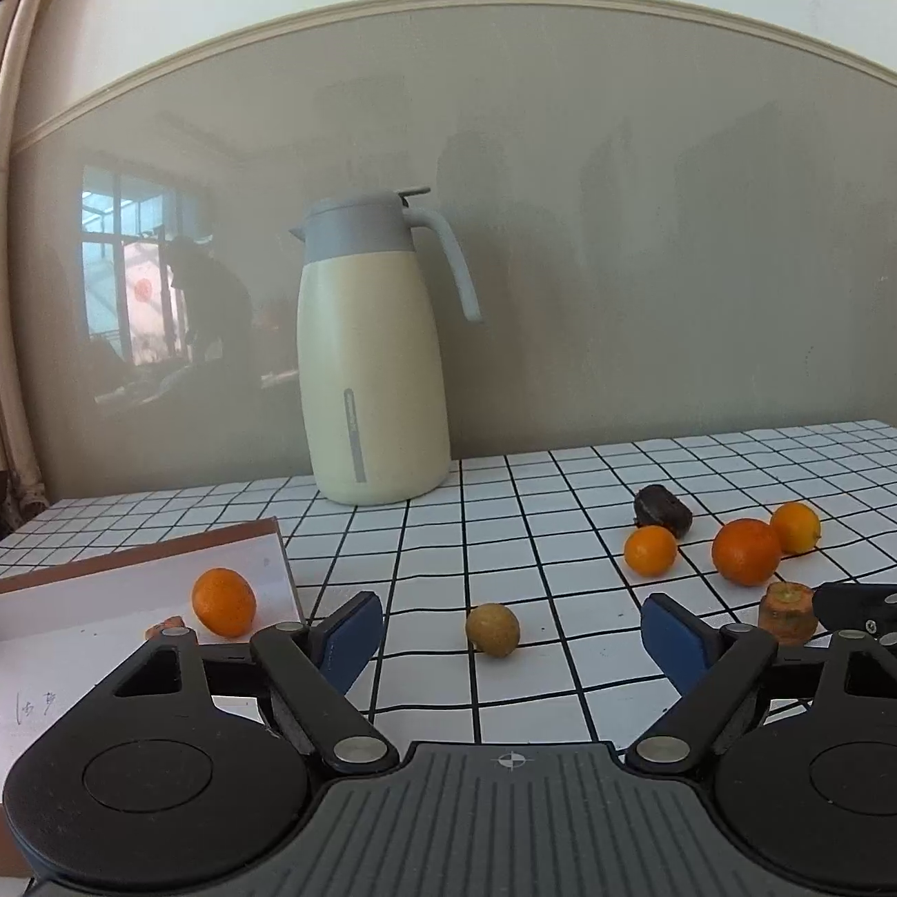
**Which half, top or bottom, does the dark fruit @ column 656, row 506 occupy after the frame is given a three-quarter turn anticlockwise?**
bottom

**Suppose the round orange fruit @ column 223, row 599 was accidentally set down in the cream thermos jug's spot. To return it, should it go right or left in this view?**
left

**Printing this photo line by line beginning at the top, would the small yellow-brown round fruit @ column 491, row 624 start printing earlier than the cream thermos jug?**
no

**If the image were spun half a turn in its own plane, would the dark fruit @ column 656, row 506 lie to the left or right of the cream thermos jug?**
left

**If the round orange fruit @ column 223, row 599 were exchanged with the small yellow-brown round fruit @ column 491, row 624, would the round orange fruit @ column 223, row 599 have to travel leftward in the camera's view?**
no

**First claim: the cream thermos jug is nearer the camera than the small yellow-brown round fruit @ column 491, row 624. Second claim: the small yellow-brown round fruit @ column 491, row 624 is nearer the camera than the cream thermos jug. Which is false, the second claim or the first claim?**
the first claim

